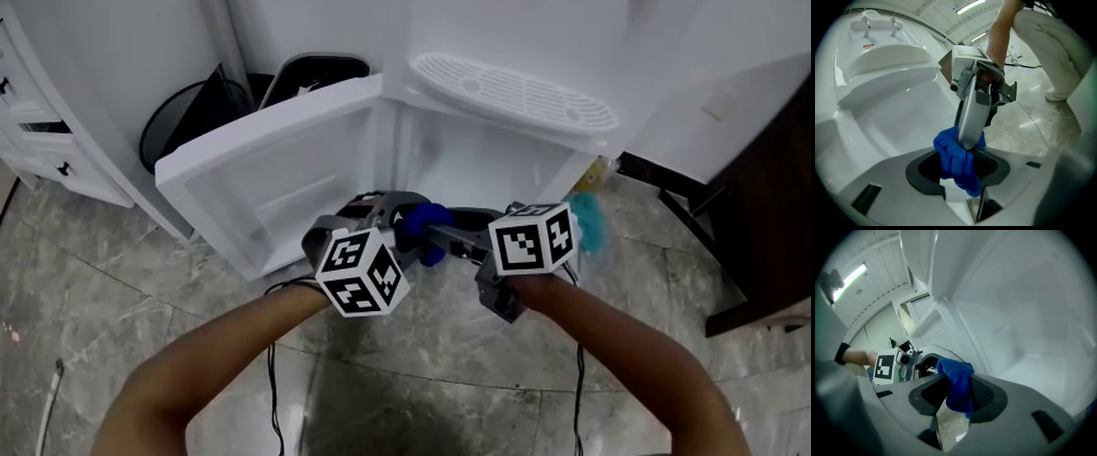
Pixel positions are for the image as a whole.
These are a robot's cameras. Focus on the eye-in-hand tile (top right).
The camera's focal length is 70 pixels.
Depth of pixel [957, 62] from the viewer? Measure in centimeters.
~9 centimeters.

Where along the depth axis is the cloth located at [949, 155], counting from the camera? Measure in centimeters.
~7 centimeters.

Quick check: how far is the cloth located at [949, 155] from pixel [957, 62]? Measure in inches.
~5 inches.

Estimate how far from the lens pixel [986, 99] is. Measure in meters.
~0.08 meters.

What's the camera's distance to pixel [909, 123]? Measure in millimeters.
~263 millimeters.

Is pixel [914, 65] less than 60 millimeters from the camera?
No.

